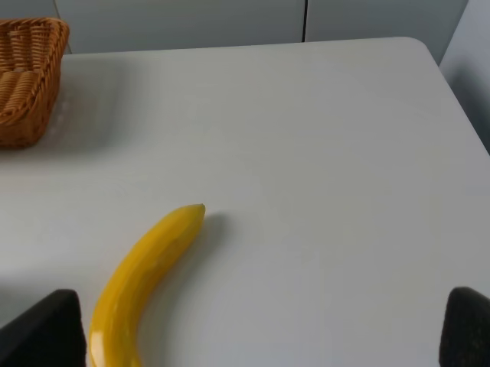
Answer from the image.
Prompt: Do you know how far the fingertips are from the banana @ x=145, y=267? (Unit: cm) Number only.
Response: 28.5

